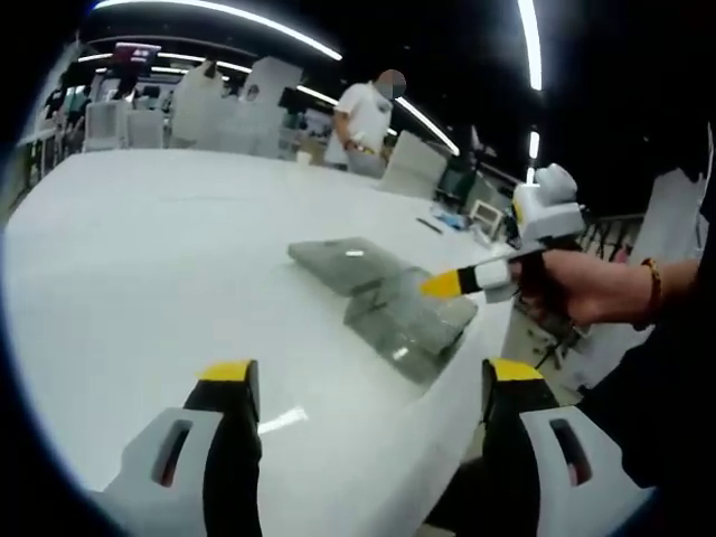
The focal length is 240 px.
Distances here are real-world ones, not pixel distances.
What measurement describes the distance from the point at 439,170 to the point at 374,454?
5.926 feet

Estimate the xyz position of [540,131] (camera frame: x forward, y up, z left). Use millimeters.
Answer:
(3024, 2377, -3192)

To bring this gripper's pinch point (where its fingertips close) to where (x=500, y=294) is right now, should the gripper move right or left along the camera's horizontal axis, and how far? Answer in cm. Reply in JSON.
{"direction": "right", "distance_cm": 13.1}

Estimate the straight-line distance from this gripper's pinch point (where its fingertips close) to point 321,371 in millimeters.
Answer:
96

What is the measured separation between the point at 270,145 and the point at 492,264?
1272mm

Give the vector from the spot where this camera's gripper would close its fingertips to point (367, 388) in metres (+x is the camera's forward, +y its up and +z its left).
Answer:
(0.073, -0.068, -0.002)

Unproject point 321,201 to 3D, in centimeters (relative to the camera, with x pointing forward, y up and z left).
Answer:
(66.0, 16.7, 13.2)

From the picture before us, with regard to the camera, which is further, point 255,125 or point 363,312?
point 255,125

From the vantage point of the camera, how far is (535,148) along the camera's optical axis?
3498mm

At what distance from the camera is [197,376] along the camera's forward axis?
0.134 meters

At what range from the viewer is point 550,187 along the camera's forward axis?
16.8 centimetres

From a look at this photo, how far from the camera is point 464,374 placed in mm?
255

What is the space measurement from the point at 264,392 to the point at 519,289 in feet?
0.812

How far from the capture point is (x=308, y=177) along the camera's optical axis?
0.917 meters

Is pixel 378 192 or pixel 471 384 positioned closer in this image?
pixel 471 384

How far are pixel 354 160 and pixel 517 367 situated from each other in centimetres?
169.9

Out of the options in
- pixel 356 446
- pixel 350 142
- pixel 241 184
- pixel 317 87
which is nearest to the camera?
pixel 356 446

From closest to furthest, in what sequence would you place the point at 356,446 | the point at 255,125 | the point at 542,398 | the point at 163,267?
1. the point at 542,398
2. the point at 356,446
3. the point at 163,267
4. the point at 255,125

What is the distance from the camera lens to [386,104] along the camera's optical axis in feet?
5.171

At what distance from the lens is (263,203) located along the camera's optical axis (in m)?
0.490

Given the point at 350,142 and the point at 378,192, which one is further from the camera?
the point at 350,142

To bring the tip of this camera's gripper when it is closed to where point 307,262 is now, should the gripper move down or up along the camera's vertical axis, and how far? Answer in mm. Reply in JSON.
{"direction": "up", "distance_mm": 48}

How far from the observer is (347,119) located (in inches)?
59.10

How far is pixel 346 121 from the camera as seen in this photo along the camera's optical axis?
59.06 inches

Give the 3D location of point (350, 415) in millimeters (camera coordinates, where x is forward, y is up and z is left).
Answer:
(165, -127, 14)

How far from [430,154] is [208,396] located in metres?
1.651

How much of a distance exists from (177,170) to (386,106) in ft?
5.301
